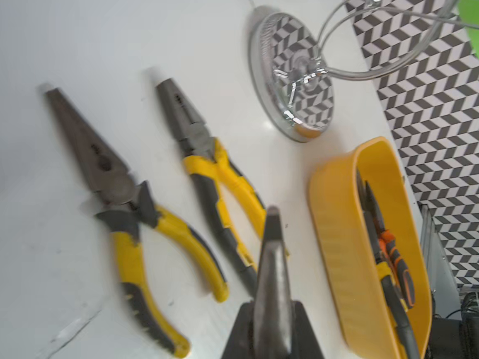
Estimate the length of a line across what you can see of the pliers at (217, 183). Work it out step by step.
Real size ~ 4.1 cm
Edges: (197, 194), (240, 172)
Apparent size = sqrt((240 - 197)**2 + (194 - 172)**2) = 48 px
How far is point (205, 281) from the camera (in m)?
0.210
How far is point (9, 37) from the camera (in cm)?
15.3
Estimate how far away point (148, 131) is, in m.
0.201
